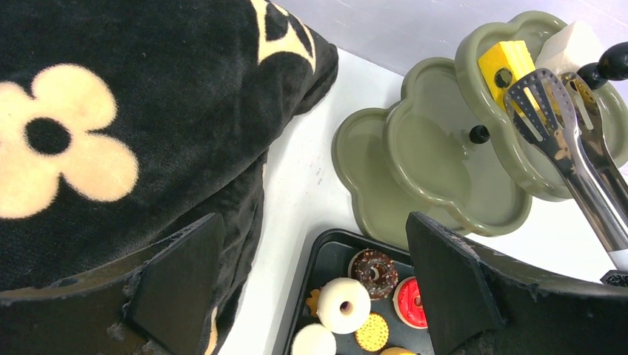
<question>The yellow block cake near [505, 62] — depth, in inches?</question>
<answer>Roughly 11 inches.</answer>
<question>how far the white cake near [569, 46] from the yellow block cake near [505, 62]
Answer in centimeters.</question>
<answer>Roughly 8 centimeters.</answer>
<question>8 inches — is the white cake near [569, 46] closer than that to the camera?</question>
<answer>No.</answer>
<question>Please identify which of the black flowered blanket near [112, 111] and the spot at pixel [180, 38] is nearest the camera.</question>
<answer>The black flowered blanket near [112, 111].</answer>
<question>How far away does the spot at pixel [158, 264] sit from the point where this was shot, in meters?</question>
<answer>Roughly 0.09 meters.</answer>
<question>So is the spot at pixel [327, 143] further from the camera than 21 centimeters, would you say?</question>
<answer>Yes.</answer>
